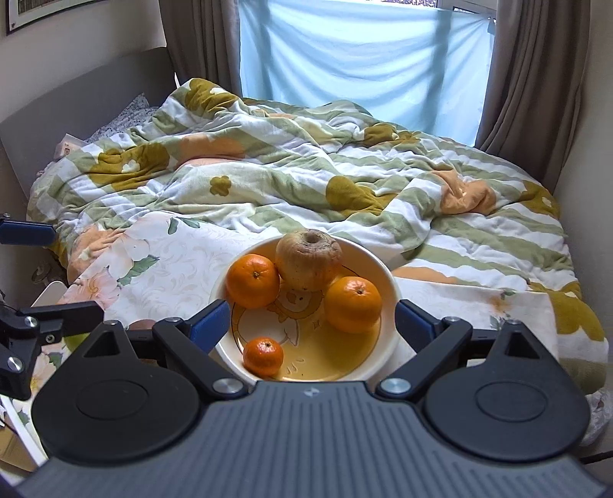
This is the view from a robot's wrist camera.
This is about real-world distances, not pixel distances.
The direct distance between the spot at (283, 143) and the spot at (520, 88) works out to 0.997 metres.
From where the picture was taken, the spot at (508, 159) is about 1.049 metres away.
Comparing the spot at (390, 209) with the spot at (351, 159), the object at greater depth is the spot at (351, 159).
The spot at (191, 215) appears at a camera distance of 0.728 metres.
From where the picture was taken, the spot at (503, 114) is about 0.942 metres away.
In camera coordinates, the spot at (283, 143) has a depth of 0.896 metres.
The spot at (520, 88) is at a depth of 0.815 metres.
